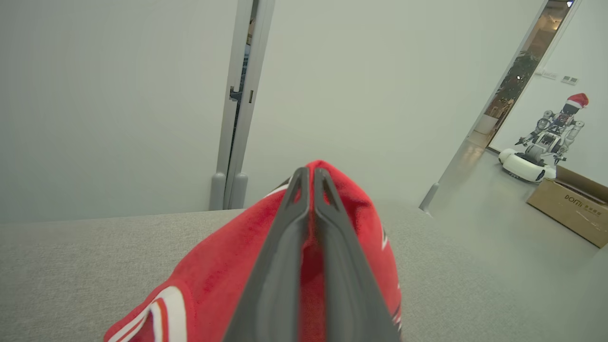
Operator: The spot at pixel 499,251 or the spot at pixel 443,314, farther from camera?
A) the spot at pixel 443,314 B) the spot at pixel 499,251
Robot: B)
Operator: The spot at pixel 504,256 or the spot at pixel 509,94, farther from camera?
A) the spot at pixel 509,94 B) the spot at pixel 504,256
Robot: A)
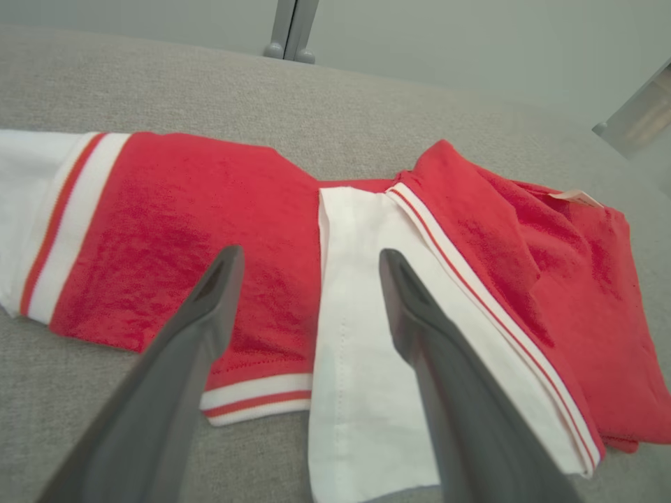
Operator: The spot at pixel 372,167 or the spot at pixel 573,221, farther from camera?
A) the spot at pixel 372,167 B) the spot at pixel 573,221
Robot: B)
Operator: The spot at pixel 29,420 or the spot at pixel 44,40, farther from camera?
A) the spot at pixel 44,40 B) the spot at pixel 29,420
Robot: A)
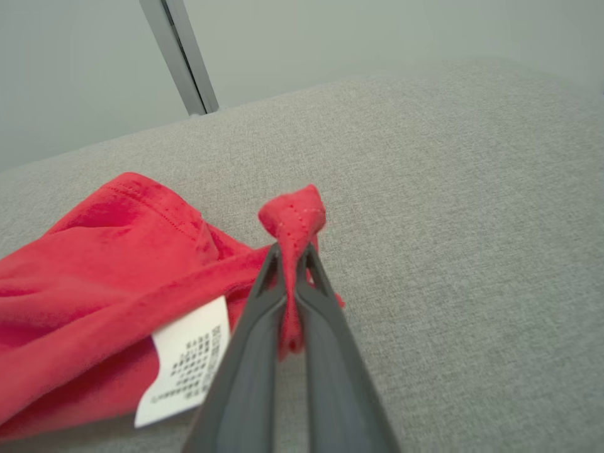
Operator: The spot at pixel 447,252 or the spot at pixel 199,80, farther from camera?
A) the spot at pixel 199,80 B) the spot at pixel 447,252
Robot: A)
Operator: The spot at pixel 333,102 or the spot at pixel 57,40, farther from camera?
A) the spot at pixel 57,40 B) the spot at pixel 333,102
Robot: A)
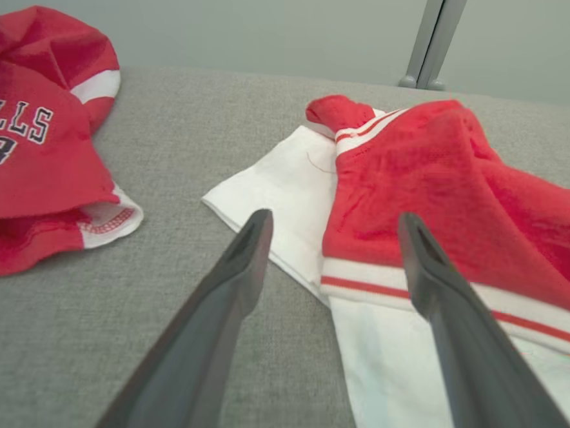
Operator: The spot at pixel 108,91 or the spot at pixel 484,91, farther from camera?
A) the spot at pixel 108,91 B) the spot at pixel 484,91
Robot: B)
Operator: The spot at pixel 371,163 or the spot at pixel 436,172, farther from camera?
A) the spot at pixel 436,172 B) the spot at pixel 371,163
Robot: B)
